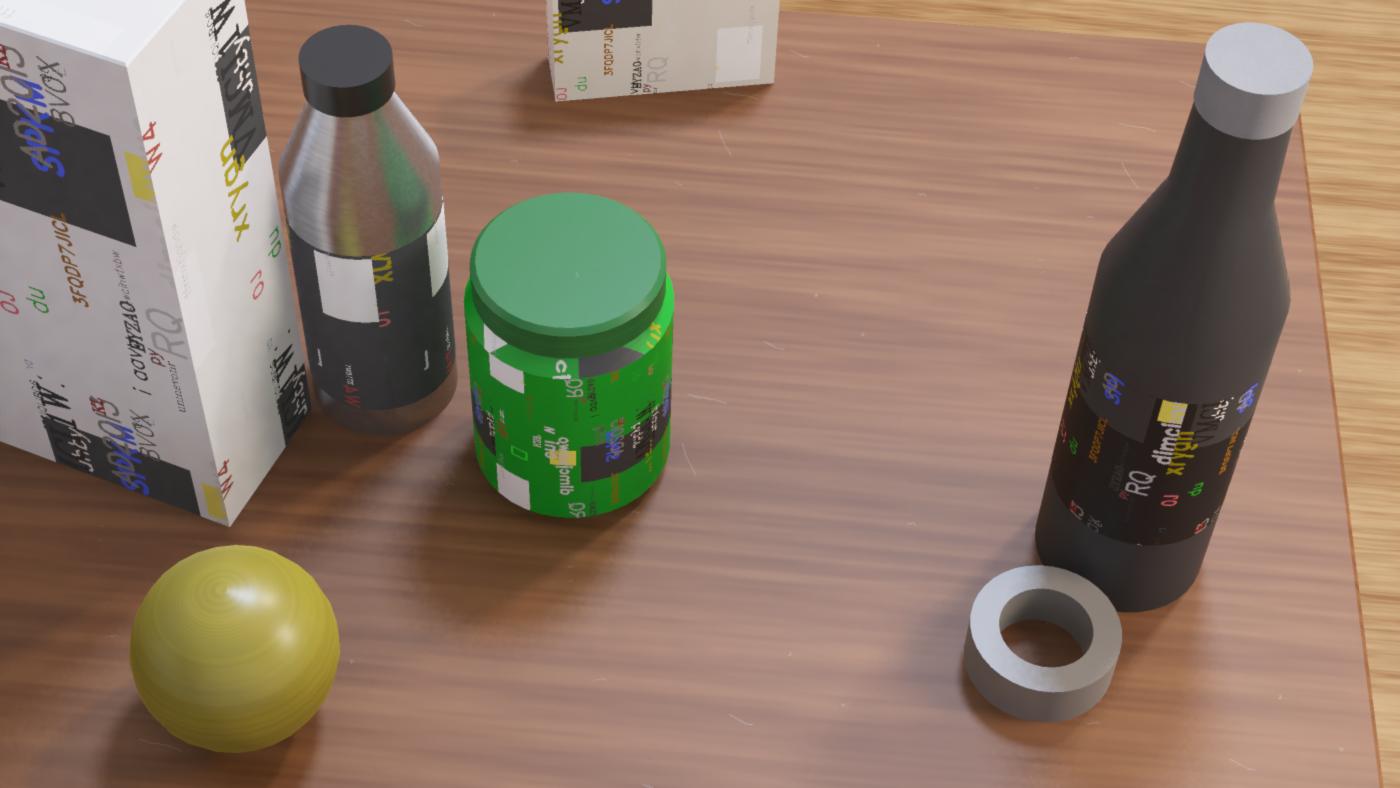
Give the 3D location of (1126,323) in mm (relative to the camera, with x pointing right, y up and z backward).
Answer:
(131, 22, -689)

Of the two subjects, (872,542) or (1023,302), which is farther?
(1023,302)

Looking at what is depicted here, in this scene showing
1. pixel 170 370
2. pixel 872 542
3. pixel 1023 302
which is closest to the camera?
pixel 170 370

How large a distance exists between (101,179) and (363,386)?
15.7 cm

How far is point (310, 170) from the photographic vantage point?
739mm

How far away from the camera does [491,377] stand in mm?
758

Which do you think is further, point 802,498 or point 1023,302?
point 1023,302

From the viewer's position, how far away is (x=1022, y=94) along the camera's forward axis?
957mm

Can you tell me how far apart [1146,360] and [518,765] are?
0.798ft

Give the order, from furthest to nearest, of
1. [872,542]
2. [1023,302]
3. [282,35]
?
1. [282,35]
2. [1023,302]
3. [872,542]

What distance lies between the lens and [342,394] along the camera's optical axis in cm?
81.5

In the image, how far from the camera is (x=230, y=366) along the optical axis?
758 millimetres

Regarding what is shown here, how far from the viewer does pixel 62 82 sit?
2.132 ft

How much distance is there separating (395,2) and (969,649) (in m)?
0.407

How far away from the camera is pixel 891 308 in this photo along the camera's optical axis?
2.877 feet

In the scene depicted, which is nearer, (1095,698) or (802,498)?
(1095,698)

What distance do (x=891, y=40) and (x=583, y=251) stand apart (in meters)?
0.278

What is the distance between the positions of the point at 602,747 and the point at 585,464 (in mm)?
98

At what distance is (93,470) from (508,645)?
168 mm

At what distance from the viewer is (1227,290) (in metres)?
0.671

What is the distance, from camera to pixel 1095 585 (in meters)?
0.781

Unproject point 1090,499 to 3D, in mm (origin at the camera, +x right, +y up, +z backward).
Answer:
(131, -35, -752)

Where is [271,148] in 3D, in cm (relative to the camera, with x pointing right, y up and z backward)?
(-17.6, 10.1, -92.4)
